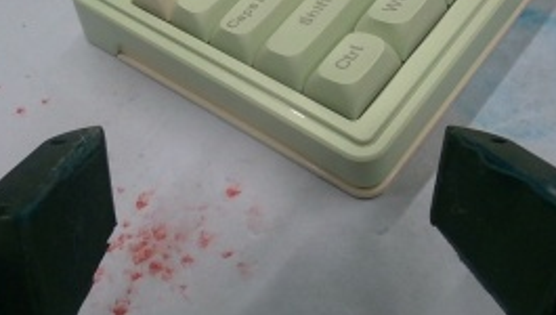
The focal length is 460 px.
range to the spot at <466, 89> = 15 cm
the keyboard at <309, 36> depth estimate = 13 cm
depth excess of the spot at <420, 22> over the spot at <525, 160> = 4 cm
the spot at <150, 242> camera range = 14 cm
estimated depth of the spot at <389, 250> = 13 cm
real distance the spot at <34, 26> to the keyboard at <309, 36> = 16 cm
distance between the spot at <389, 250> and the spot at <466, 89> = 6 cm
